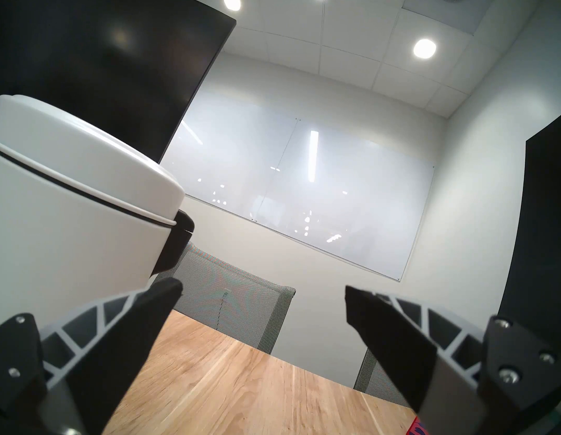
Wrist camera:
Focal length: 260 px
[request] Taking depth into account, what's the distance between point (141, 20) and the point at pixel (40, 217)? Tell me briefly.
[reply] Just about 39.1 centimeters.
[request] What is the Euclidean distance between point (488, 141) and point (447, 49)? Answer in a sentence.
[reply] The distance is about 87.6 centimeters.
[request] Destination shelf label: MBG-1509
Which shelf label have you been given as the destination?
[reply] MBG-1509
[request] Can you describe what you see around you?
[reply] I'm looking across a wood-grain tabletop in what looks like a meeting room, with my two gripper fingers at the lower edges of the view. A large white rounded object with a lid stands on the left, and mesh-backed chairs are at the far side of the table. Behind them is a wall-mounted whiteboard, with lights in the ceiling above.
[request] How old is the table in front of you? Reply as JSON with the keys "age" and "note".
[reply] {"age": null, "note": "I can't tell the table's age from a photo."}
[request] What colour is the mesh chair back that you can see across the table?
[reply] Grey
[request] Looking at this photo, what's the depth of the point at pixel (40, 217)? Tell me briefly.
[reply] Maybe 10.7 centimeters.
